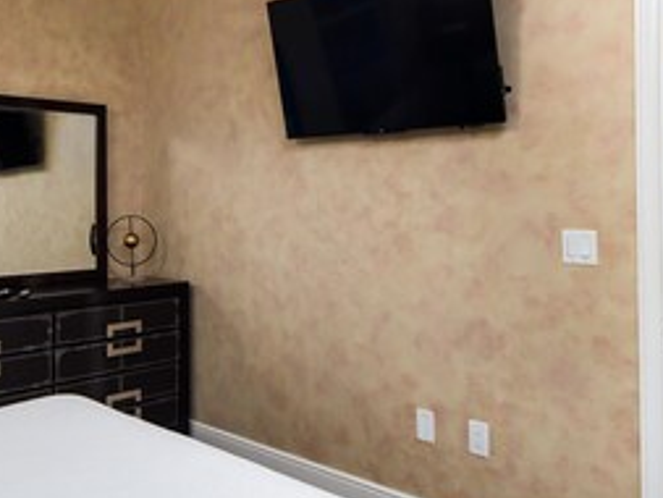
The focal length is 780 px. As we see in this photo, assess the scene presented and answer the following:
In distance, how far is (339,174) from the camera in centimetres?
347

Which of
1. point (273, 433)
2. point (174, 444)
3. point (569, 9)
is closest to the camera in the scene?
point (174, 444)

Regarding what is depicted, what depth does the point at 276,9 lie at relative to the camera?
11.4 ft

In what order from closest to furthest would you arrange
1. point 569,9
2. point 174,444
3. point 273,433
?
1. point 174,444
2. point 569,9
3. point 273,433

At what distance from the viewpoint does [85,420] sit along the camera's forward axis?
7.70 feet

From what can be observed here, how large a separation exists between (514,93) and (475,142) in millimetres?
227

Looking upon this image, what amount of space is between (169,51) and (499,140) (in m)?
2.13

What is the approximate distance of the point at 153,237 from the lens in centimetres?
441

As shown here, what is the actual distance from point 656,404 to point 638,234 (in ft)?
1.80

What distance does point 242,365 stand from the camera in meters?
3.95

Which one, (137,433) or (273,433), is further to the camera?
(273,433)

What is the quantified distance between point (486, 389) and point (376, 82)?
1278mm

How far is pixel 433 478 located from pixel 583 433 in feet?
2.29

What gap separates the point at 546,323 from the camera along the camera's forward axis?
2.81 metres

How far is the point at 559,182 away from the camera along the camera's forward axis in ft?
9.12

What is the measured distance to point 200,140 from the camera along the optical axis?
13.6 feet

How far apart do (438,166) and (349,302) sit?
2.38 feet

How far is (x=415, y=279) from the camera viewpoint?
10.5ft

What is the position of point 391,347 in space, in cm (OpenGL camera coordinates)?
(25, -42, -328)

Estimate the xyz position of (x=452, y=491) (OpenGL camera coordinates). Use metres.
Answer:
(0.48, -0.98, -3.09)

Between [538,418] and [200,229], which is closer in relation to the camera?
[538,418]

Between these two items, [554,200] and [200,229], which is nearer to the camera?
[554,200]

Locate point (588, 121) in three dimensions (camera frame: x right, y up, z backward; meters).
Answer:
(0.84, 0.41, -2.71)
